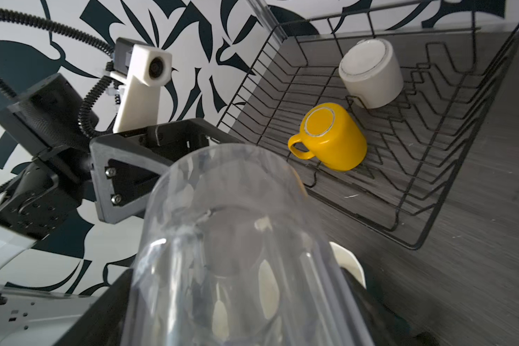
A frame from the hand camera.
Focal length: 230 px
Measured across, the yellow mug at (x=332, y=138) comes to 79 mm.
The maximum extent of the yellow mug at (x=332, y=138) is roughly 115 mm.
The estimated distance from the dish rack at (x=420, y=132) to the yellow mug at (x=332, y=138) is 164 mm.
